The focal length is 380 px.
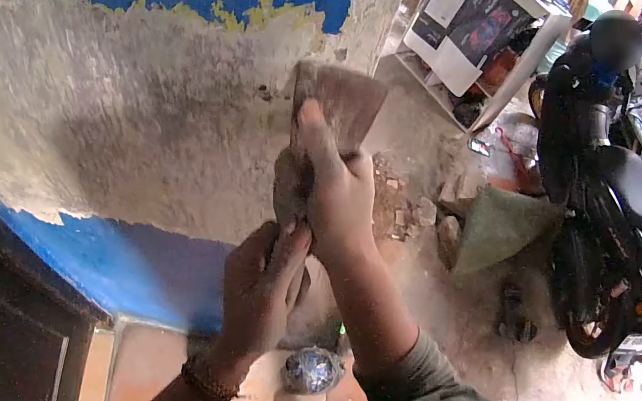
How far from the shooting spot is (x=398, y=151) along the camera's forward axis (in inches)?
70.71

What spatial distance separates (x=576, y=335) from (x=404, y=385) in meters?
1.71

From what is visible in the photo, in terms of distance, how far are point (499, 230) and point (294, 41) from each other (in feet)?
5.08

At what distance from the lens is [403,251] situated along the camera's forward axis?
1563 millimetres

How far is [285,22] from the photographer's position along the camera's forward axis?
245 millimetres

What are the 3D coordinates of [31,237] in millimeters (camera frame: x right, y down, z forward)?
(-604, 73, 621)

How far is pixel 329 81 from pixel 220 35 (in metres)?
0.09

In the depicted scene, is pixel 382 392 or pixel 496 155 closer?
pixel 382 392

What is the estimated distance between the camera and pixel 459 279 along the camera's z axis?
1513mm

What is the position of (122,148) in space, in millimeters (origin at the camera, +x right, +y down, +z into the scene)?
(-220, -59, 379)

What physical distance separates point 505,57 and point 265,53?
170.7 cm

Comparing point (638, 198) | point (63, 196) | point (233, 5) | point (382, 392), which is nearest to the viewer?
point (233, 5)

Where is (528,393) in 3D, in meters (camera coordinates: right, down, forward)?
(0.927, 0.858, 1.347)

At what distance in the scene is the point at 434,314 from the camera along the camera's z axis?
144.7cm

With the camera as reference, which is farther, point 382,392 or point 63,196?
point 63,196

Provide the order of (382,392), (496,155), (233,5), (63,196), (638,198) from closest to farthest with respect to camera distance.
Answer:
(233,5), (382,392), (63,196), (638,198), (496,155)

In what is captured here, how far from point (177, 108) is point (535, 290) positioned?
172.4 centimetres

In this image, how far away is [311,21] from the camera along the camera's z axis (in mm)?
242

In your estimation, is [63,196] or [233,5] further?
[63,196]

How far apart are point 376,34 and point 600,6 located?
3096 millimetres

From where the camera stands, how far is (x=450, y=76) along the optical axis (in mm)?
1915

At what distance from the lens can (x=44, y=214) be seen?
54.3cm

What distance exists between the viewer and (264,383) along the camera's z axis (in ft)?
3.96
